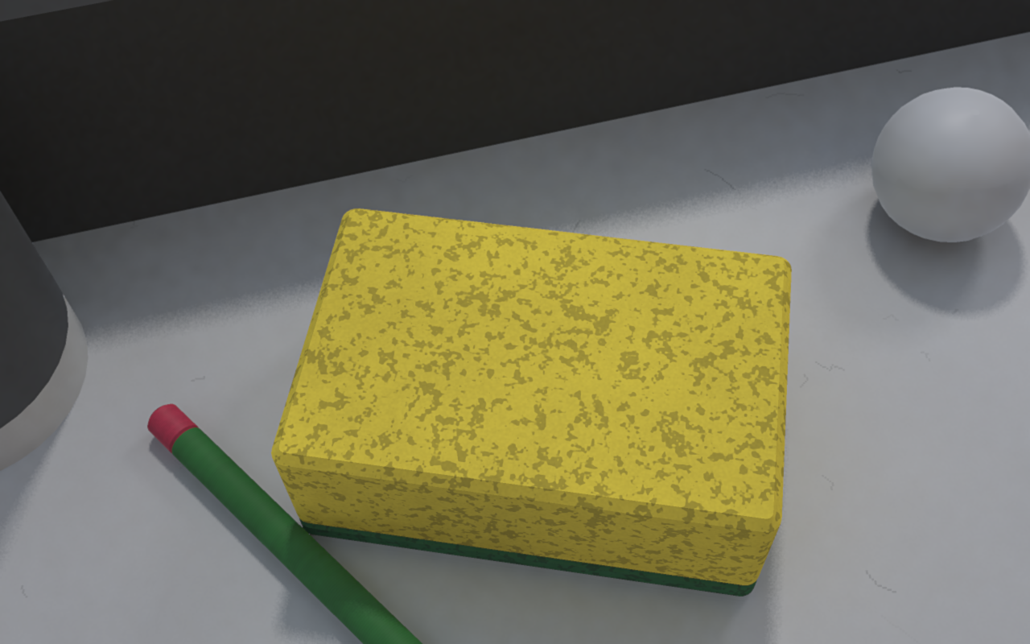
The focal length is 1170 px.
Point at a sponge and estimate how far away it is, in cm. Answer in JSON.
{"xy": [544, 400], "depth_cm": 24.6}
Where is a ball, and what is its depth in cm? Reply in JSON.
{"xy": [952, 164], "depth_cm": 28.5}
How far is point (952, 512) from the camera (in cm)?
27.2
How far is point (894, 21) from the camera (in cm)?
33.8
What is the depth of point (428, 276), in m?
0.264
